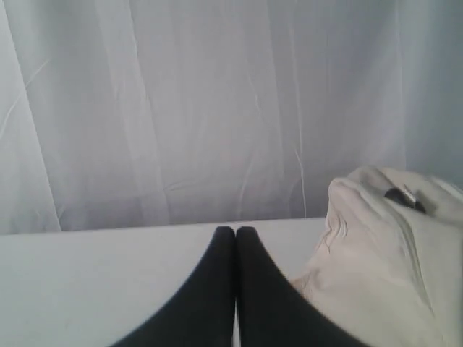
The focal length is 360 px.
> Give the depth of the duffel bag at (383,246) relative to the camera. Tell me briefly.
About 29.4 cm from the camera.
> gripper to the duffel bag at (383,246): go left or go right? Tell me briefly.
Right for the duffel bag at (383,246).
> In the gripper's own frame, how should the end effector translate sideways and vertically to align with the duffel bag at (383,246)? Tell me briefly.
Shift 12.4 cm to the right and 10.0 cm down.
